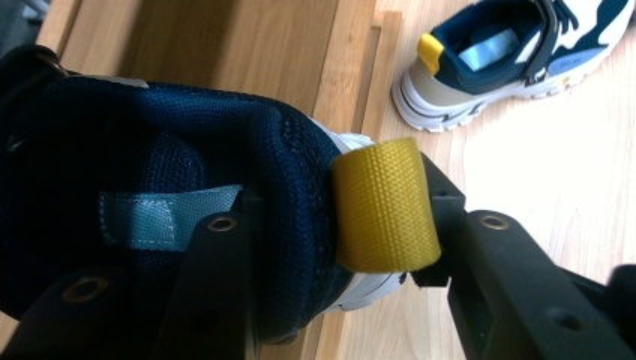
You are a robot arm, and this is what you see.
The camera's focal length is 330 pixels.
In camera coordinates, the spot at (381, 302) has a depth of 0.327 m.
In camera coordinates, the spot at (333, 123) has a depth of 0.168 m.
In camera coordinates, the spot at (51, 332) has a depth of 0.049 m.
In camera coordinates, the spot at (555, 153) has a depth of 0.317 m.
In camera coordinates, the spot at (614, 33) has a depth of 0.284 m.
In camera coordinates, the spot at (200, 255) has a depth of 0.067 m.
